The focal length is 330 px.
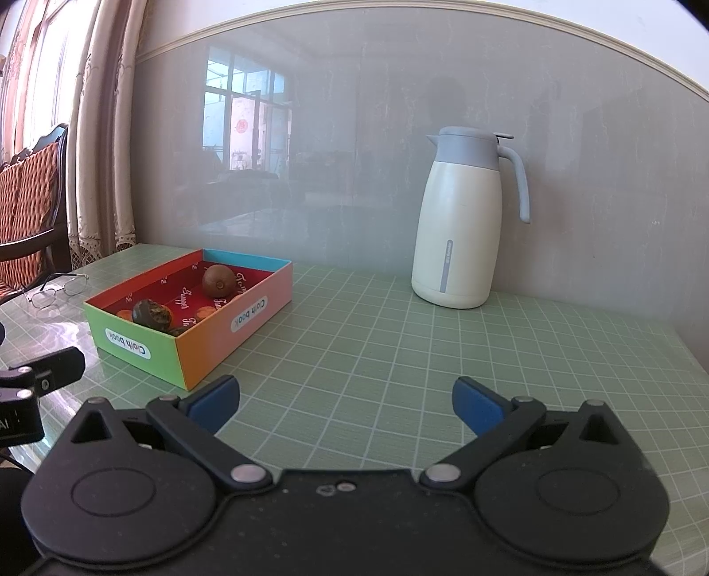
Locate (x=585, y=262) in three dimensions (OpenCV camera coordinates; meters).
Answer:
(0.432, -0.074, 0.488)

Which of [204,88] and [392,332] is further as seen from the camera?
[204,88]

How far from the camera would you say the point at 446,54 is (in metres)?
0.43

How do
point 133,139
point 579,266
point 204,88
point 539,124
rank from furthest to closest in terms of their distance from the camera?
point 133,139
point 204,88
point 579,266
point 539,124

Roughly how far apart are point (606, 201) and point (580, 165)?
8.1 cm

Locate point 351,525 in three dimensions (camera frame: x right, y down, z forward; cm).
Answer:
(0.0, 3.6, 4.4)

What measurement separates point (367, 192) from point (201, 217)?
15.38 inches

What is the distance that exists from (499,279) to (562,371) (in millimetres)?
259

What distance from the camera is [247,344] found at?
1.161 feet

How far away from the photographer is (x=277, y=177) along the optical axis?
607 mm

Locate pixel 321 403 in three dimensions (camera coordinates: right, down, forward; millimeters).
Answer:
(-23, 87, 275)

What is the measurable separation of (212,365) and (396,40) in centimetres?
58.9

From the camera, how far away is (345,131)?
0.54 metres

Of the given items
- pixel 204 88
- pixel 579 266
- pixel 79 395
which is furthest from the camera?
pixel 204 88

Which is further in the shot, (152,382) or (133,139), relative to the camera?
(133,139)

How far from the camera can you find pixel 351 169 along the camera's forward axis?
1.850ft

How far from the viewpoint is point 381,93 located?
1.627ft

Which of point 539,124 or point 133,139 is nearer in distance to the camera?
point 539,124

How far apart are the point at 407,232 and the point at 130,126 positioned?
739 millimetres

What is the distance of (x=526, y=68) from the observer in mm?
400

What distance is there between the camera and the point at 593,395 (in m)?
0.28

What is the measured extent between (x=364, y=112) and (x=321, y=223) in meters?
0.23

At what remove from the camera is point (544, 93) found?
0.41m
